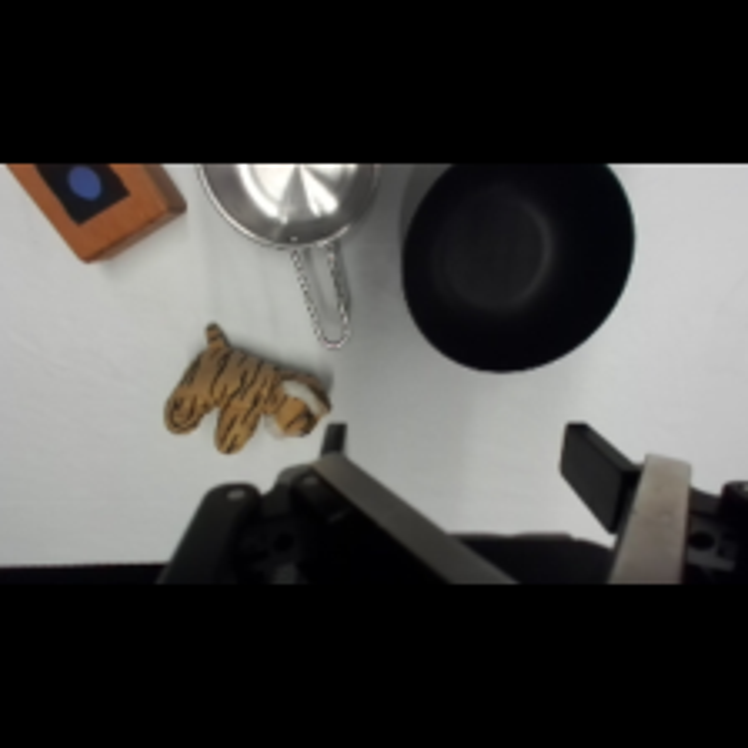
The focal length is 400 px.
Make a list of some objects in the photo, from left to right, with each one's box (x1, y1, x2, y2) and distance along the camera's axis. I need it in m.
- orange box: [7, 164, 187, 264], 0.310 m
- tiger plush toy: [167, 324, 331, 454], 0.351 m
- stainless steel pan: [197, 164, 381, 351], 0.346 m
- black bowl: [404, 164, 634, 371], 0.369 m

